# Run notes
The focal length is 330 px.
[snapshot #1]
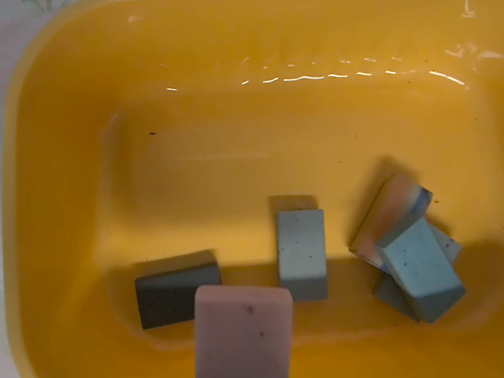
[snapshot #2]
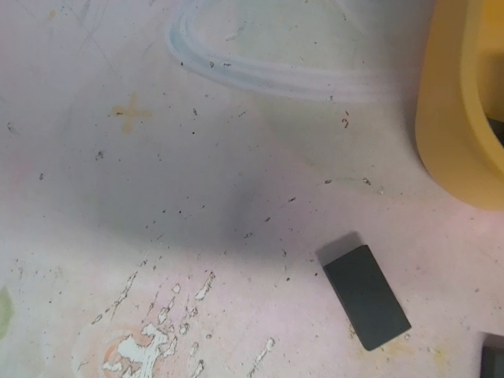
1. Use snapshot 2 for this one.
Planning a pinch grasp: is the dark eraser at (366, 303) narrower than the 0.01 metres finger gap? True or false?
False
